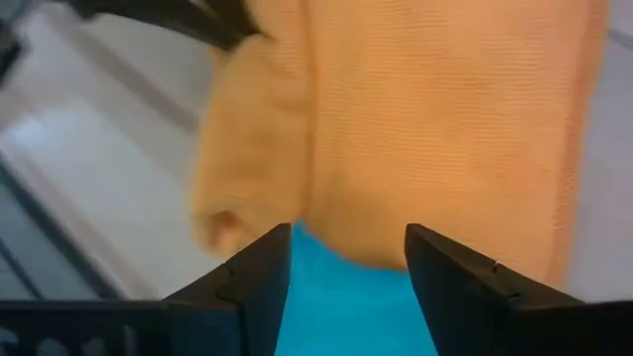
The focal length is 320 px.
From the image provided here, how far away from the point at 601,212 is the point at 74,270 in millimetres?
344

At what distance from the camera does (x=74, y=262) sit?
0.850 ft

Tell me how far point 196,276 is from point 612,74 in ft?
0.778

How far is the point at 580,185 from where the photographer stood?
130mm

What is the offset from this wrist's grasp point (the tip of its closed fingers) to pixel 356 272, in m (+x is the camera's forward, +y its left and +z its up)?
(0.055, -0.011, -0.029)

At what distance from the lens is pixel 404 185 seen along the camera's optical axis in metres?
0.156

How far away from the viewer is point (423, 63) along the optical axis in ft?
0.494

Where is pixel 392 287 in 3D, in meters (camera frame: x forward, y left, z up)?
(0.156, -0.037, -0.052)

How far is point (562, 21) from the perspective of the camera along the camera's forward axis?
13.0 centimetres

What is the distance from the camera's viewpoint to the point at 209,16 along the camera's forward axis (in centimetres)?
19.6

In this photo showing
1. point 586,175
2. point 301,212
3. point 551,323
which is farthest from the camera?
point 301,212

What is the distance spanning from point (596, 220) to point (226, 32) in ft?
0.679

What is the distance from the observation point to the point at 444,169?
0.149 meters

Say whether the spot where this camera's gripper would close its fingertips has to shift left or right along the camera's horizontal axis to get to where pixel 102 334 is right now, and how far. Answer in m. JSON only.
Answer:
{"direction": "left", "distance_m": 0.034}

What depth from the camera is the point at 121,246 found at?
0.776 feet

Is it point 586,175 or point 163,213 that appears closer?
point 586,175

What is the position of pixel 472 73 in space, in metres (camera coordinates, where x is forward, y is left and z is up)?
(0.144, -0.071, 0.048)

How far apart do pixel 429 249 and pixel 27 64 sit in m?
0.354

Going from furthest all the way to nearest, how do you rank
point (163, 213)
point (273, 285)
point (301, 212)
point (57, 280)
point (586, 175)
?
point (57, 280)
point (163, 213)
point (301, 212)
point (586, 175)
point (273, 285)

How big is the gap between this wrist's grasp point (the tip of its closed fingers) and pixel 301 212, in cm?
7.3

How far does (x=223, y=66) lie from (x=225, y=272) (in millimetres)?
155

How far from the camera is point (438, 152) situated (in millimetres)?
149

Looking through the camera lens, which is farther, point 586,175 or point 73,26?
point 73,26

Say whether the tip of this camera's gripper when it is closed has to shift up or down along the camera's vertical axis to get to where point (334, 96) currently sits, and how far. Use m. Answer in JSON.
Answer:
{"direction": "up", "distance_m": 0.062}

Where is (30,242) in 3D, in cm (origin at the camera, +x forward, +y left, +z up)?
(28.2, 25.3, -5.6)

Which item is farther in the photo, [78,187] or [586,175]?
[78,187]

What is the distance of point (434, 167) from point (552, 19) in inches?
2.99
